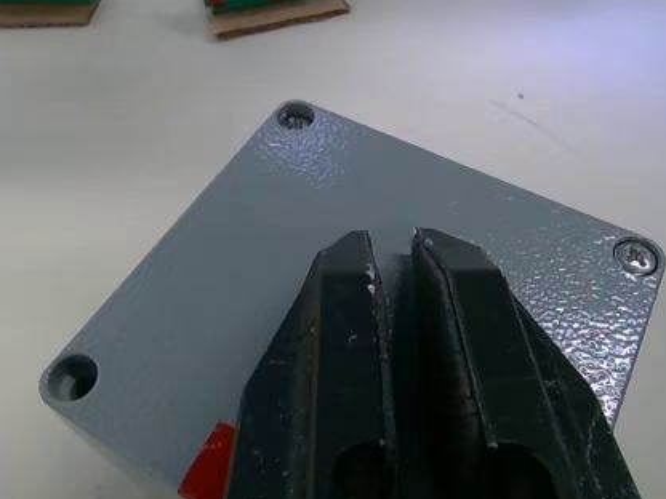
Which of the two, pixel column 436, row 175 or pixel column 143, row 47, is further from the camera?
pixel column 143, row 47
Along the viewing direction, how far away is pixel column 287, row 247 in centimetres?
10.8 cm
depth from camera for pixel column 380, row 136
(in centimetres)
12.2 cm
What's the as-the-crow-flies distance from pixel column 533, row 266 to pixel column 232, row 19 in centimetres?
17.2 cm
